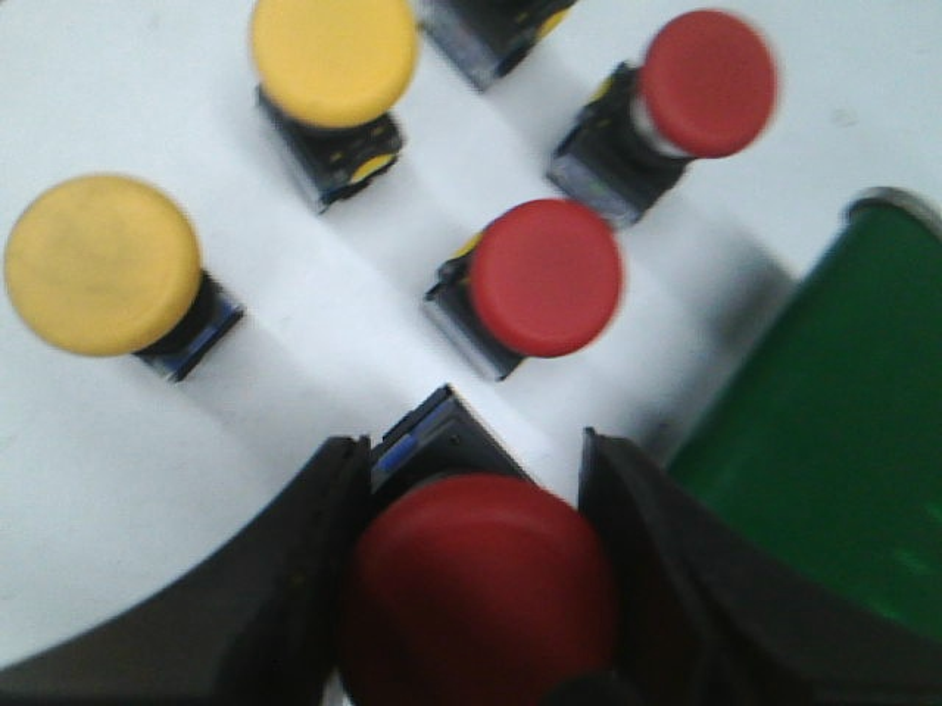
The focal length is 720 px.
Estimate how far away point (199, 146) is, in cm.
23.0
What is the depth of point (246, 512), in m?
0.221
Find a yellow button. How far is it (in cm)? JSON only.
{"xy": [103, 272], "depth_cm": 15.1}
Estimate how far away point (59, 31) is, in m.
0.225
